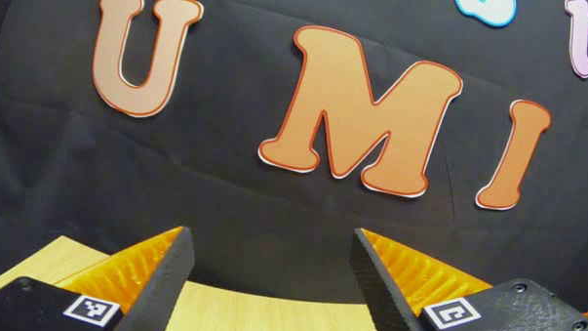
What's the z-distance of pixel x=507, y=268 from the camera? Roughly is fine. 71 centimetres
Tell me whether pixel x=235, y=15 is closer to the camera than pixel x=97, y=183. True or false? True
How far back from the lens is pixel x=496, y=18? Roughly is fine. 52 centimetres
